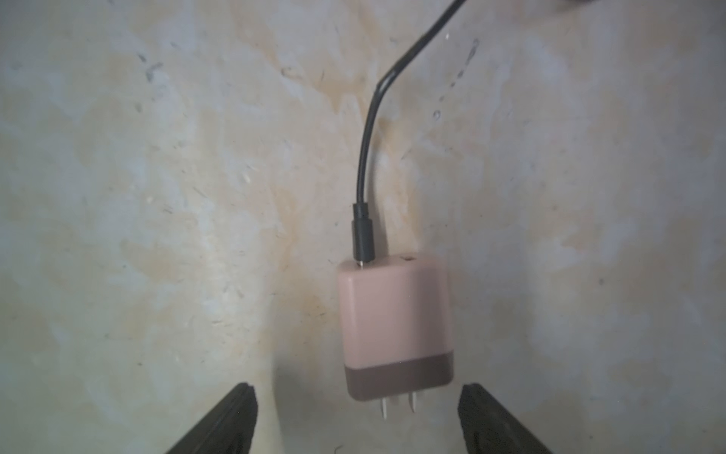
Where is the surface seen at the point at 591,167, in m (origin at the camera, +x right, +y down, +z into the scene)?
(0.108, -0.033, 0.119)

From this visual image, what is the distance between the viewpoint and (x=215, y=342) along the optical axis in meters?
0.108

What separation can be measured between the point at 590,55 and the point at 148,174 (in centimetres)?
19.3

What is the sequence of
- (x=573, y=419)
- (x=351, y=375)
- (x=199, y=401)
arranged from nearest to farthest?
(x=351, y=375), (x=199, y=401), (x=573, y=419)

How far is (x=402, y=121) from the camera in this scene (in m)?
0.107

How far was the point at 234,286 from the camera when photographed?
4.20 inches

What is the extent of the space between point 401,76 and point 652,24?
0.118 metres

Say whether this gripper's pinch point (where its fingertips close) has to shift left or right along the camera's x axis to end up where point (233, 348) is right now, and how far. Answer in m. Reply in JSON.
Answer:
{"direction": "left", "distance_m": 0.055}

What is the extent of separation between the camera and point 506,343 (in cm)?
12.3

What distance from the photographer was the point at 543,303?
0.404ft

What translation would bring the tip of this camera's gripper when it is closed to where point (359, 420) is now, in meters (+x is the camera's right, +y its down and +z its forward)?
(-0.001, 0.027, 0.023)

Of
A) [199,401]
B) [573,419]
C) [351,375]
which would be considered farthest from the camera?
[573,419]

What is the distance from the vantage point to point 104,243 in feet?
0.327

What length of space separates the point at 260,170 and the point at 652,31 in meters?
0.183

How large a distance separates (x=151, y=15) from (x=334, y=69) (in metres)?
0.069

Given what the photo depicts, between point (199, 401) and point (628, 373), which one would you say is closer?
point (199, 401)

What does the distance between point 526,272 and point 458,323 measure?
4.0 centimetres

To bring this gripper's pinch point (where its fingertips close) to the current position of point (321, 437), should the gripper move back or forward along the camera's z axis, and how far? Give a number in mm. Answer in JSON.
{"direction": "forward", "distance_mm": 22}

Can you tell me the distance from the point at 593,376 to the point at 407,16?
0.183 m

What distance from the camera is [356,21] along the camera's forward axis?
102 mm

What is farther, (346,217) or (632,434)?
(632,434)

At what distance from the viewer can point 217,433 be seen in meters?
0.071

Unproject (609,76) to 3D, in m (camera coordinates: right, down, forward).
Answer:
(0.113, -0.070, 0.115)

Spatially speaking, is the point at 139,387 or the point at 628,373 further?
the point at 628,373

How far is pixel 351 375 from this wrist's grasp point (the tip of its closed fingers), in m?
0.010

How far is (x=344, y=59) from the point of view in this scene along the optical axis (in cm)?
10.3

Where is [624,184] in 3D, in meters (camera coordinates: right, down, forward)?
(0.126, -0.026, 0.121)
